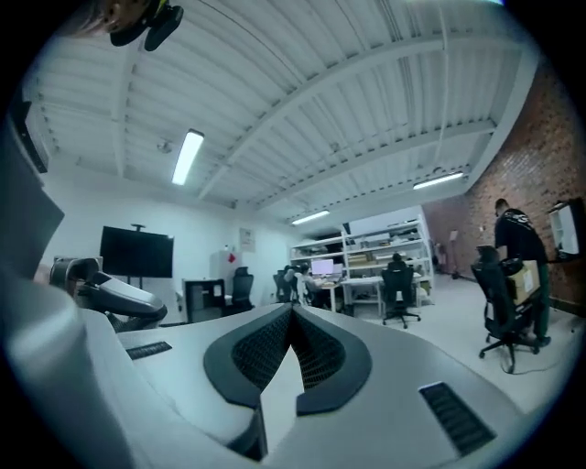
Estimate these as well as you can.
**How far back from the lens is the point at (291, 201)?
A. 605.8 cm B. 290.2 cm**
A.

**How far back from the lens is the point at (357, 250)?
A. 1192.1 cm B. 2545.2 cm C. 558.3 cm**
C.

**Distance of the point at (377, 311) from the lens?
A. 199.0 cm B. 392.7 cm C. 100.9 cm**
B.

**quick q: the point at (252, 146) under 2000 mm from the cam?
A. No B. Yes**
A.

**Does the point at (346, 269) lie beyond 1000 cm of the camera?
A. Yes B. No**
B.

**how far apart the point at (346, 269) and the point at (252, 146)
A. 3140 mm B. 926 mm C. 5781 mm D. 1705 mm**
C.

